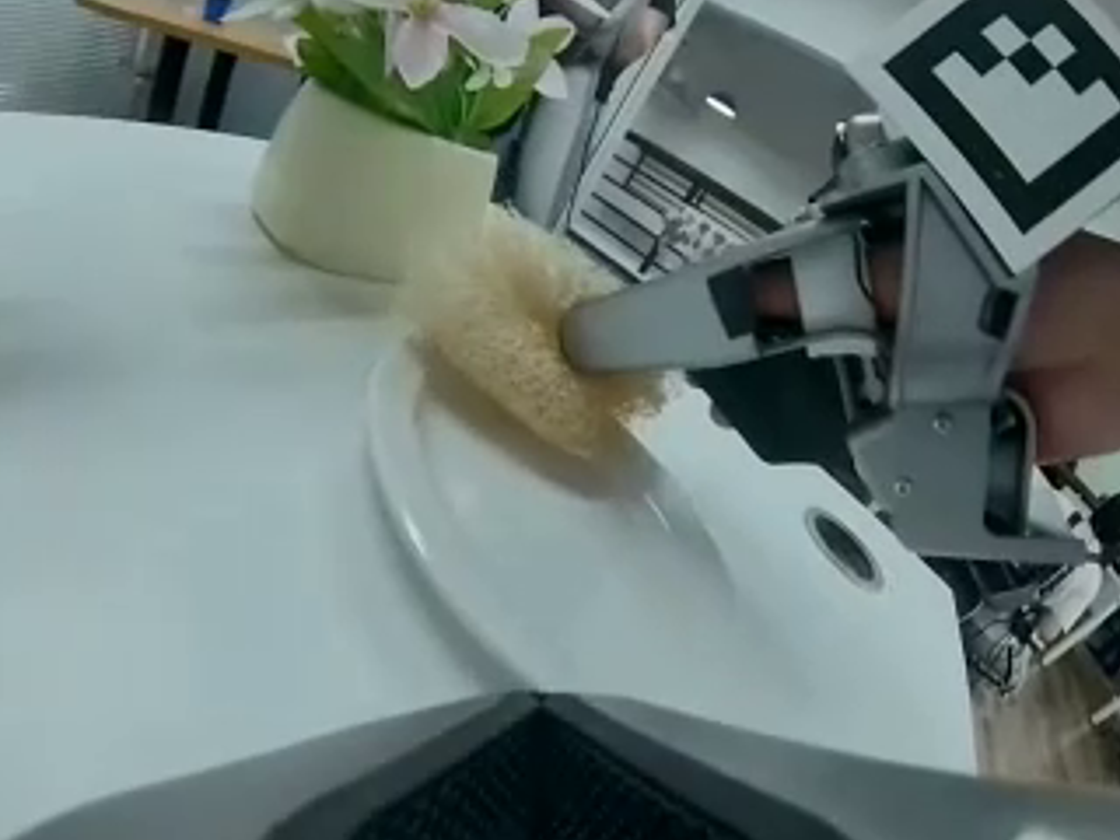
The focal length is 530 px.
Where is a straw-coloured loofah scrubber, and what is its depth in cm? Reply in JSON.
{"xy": [491, 299], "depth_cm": 18.6}
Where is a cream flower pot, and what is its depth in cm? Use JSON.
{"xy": [358, 194], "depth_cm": 22.3}
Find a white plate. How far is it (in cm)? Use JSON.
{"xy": [589, 579], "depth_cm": 15.9}
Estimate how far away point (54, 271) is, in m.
0.146
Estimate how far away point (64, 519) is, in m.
0.095
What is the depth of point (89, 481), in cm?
10.5
